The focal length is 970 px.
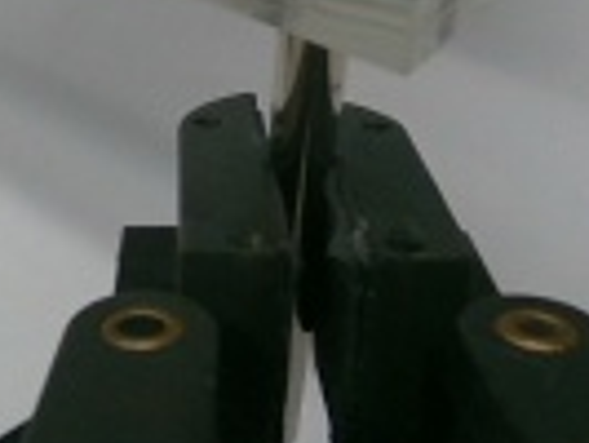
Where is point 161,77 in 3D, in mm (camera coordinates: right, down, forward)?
(-29, -32, 209)

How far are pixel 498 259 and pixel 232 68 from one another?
0.07 meters

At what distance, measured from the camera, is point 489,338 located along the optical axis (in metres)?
0.07

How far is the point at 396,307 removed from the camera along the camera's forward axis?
0.247ft

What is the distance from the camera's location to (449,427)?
0.08m

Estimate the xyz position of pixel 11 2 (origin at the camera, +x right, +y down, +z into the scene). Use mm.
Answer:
(-70, -54, 228)

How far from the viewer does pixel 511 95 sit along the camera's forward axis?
7.71 inches

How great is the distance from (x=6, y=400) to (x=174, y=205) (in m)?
0.05

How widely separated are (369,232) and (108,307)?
21mm

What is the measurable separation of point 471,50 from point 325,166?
123 mm

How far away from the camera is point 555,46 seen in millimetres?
202

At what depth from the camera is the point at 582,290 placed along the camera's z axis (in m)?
0.17

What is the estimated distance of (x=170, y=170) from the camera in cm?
19.4

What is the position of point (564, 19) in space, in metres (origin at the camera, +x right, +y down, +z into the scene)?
(0.056, -0.043, 0.206)

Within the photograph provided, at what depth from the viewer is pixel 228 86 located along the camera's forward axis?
0.675 feet

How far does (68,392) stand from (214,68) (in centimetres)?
15.1

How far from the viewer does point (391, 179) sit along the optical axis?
8.6 cm
